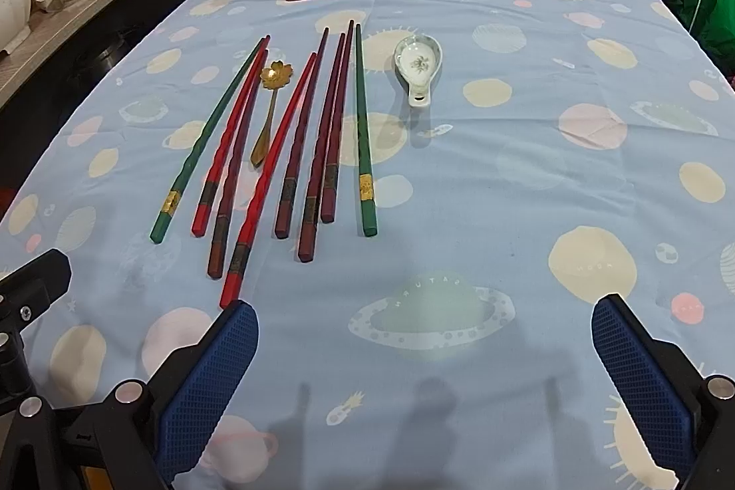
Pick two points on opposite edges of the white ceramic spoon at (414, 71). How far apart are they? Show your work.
Real size ≈ 3.4 cm
Opposite edges: (395, 71), (440, 71)
Size in the image = 440 - 395 = 45 px
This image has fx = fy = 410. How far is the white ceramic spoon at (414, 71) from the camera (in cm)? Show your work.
Depth = focal length * real size / size in the image = 410 * 3.4 / 45 = 31.0 cm
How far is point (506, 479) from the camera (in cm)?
13.4
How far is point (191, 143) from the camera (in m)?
0.277
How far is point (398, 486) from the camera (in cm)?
13.5
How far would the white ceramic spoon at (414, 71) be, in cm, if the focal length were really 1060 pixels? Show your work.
Depth = focal length * real size / size in the image = 1060 * 3.4 / 45 = 80.1 cm
